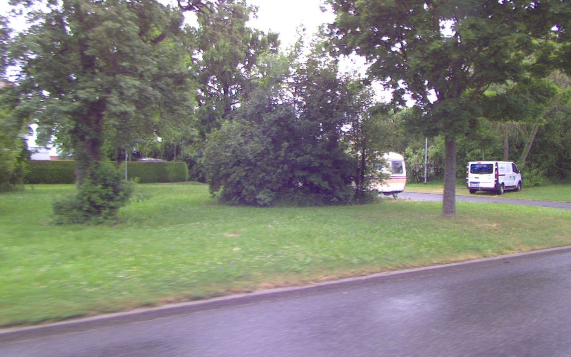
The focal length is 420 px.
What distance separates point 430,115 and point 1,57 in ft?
36.0

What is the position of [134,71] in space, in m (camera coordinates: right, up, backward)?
(-3.73, 2.53, -10.12)

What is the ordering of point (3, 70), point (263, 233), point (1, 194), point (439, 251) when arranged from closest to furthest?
1. point (439, 251)
2. point (263, 233)
3. point (3, 70)
4. point (1, 194)

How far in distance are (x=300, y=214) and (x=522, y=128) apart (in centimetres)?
2877

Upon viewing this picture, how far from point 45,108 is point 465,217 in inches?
418

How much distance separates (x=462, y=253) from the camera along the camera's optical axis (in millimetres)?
7163

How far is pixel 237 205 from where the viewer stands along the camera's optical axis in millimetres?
13107

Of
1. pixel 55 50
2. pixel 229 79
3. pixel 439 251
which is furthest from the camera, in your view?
pixel 229 79

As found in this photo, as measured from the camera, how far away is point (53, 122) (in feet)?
33.8

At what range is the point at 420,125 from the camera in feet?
35.7

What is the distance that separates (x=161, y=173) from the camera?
36716mm

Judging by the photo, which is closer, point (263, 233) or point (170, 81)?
point (263, 233)

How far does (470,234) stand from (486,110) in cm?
406

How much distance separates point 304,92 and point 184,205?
18.7 ft

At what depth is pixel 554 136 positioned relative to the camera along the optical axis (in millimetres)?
34287

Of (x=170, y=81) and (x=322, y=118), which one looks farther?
(x=322, y=118)

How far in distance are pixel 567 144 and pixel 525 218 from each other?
25.8 m

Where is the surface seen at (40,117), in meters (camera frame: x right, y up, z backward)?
(-5.69, 1.36, -9.48)

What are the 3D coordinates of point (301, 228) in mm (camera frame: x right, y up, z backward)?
(282, -893, -7859)

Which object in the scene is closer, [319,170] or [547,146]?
[319,170]

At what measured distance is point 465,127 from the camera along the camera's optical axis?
11154mm

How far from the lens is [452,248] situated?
7214 mm

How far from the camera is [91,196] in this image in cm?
1047
